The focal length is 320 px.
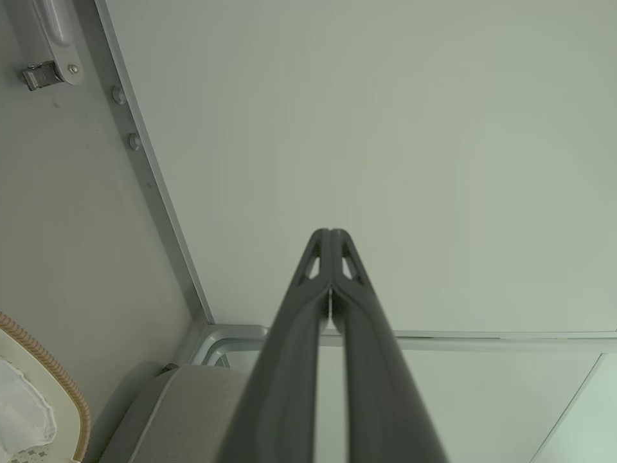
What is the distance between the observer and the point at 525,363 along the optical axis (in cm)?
82.7

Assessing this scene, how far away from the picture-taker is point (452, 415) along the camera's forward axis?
100.2 centimetres

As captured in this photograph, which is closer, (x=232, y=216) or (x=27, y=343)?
(x=27, y=343)

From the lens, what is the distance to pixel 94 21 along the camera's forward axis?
59.2 centimetres

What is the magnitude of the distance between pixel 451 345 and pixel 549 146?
555 millimetres

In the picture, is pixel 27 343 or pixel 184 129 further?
pixel 184 129

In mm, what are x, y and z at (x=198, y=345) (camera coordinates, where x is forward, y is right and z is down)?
(956, -326, 342)

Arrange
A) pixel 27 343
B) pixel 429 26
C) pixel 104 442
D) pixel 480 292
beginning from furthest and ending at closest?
pixel 480 292, pixel 104 442, pixel 429 26, pixel 27 343

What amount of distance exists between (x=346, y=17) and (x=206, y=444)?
77.3cm

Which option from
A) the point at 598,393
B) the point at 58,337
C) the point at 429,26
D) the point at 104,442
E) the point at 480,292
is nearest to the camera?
the point at 429,26

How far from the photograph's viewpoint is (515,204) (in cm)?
60.3

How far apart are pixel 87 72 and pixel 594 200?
3.305 feet

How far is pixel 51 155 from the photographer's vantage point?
0.52 metres

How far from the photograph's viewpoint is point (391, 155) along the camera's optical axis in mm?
598

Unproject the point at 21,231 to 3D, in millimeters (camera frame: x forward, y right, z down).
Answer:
(476, -436, 1)

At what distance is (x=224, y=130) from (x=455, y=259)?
1.880ft

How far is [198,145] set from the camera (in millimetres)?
647

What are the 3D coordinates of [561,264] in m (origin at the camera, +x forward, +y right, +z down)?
(0.658, 0.558, 0.074)

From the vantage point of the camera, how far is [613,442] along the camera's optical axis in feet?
3.23

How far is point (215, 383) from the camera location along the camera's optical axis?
69.6cm

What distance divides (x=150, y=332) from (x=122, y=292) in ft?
0.49

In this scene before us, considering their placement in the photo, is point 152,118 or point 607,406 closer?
point 152,118

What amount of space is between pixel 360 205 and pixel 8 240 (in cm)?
59.5
